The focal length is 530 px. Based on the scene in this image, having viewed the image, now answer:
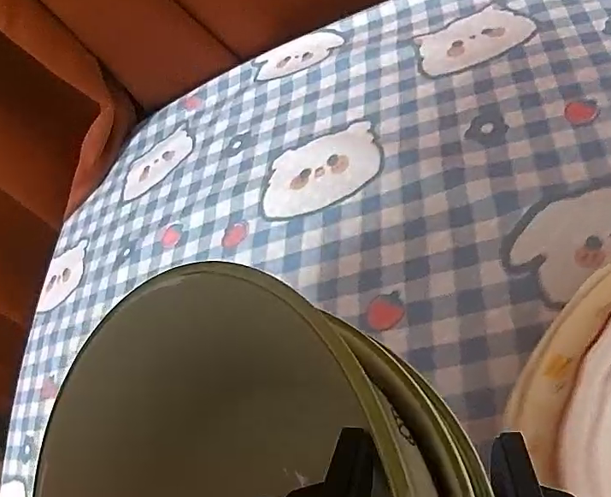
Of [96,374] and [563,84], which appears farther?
[563,84]

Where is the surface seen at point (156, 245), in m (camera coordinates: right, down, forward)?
(-0.134, -0.005, 0.459)

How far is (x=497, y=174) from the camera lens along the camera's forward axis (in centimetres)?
30.5

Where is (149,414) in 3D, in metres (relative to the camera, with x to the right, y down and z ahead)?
(-0.044, 0.043, 0.135)

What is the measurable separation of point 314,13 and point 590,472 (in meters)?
0.49

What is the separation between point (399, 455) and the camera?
0.08 metres

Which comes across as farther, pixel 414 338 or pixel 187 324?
pixel 414 338

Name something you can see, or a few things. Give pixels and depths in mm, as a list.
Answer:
- stacked green bowls (192, 438): 136 mm

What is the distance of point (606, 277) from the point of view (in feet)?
0.64

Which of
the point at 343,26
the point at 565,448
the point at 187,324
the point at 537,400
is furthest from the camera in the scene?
the point at 343,26

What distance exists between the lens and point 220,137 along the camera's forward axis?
0.50 metres

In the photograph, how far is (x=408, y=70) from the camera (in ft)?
1.34

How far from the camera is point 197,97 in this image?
1.866 feet

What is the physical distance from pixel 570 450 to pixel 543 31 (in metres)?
0.33

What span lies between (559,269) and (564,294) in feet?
0.05

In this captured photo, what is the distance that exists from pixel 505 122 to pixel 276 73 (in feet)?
0.88

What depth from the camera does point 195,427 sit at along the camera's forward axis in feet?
0.45

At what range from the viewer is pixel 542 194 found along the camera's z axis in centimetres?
28.0
